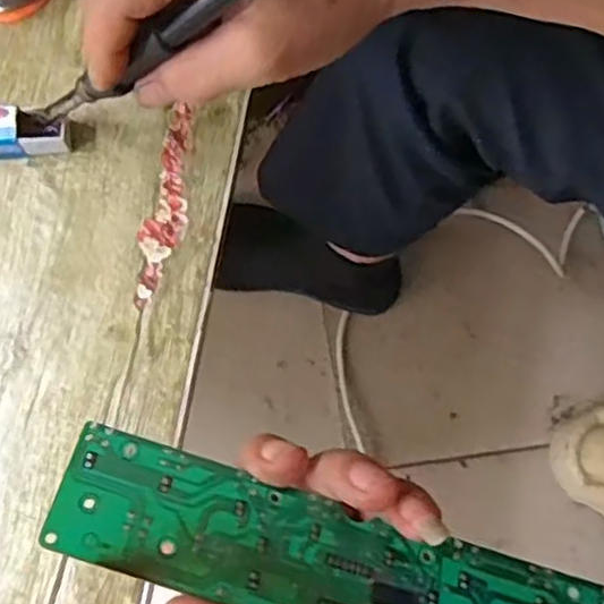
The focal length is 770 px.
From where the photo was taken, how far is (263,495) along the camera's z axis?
0.925ft

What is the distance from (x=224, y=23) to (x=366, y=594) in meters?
0.212

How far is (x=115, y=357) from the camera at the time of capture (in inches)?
14.47

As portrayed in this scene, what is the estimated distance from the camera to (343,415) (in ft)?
2.742

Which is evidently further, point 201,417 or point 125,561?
point 201,417

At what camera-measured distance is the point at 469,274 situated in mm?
873

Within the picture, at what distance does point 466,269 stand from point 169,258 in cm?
55.2

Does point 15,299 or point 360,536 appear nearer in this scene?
point 360,536

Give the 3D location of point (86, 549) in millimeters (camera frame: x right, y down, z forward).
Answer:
(-73, 83, 256)

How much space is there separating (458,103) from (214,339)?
1.637 feet

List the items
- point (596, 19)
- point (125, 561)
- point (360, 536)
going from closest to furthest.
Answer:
point (125, 561) → point (360, 536) → point (596, 19)

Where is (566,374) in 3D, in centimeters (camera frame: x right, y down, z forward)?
(28.4, 7.8, 86.3)

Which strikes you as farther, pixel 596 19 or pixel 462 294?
pixel 462 294

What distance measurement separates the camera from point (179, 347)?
0.369 metres

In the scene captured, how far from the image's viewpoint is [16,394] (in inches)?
14.31

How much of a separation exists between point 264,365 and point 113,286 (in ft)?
1.559

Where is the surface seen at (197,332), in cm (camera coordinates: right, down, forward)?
(-5.1, 1.5, 37.3)

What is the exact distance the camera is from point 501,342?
866 millimetres

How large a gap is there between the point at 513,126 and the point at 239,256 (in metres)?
0.457

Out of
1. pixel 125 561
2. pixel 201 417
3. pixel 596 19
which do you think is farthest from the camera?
pixel 201 417

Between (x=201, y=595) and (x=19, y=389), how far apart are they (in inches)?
6.21

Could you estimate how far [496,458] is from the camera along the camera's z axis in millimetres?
837

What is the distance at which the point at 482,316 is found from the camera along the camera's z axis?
86.9 cm
